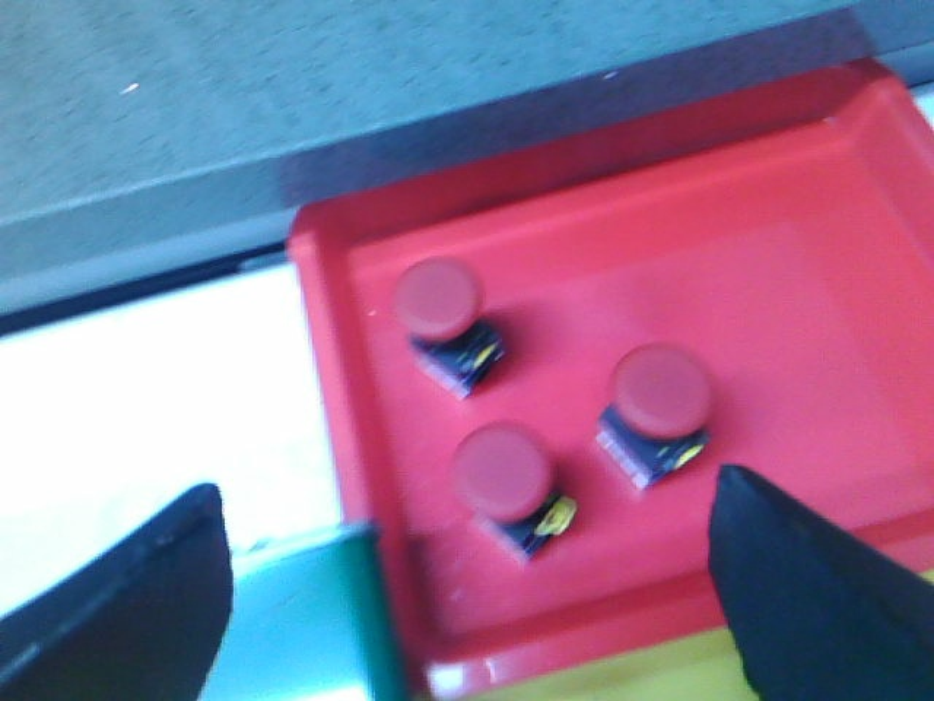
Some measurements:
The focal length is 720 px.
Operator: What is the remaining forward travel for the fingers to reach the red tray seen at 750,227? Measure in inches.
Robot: 10.8 inches
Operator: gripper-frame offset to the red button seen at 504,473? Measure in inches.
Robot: 0.4 inches to the right, 2.7 inches down, 5.0 inches forward
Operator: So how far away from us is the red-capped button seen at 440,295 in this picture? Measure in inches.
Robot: 11.5 inches
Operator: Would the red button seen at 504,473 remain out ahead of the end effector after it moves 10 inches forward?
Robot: no
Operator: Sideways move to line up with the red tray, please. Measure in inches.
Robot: 5.7 inches to the right
